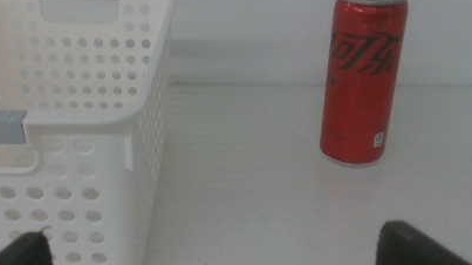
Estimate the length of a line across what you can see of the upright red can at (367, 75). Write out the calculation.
Actual size ≈ 5.2 cm
Endpoints: (328, 71), (395, 78)
Size in the image = sqrt((395 - 328)^2 + (78 - 71)^2) = 67 px
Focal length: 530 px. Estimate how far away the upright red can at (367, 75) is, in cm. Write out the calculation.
Depth = focal length * actual size / size in the image = 530 * 5.2 / 67 = 41.1 cm
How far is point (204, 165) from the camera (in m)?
0.474
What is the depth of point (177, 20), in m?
0.600
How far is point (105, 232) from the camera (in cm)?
30.0
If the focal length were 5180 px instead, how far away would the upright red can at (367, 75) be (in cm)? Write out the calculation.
Depth = focal length * actual size / size in the image = 5180 * 5.2 / 67 = 402.0 cm
